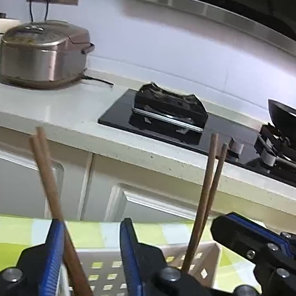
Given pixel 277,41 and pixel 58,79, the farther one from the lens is pixel 277,41.
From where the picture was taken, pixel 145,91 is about 71.7 cm away.
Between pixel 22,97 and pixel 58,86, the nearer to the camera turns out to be pixel 22,97.
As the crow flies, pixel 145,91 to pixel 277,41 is 60.7 cm.
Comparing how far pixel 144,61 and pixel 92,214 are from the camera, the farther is pixel 144,61.
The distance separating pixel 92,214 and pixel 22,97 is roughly 36.9 cm.
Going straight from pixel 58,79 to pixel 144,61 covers 41.5 cm.
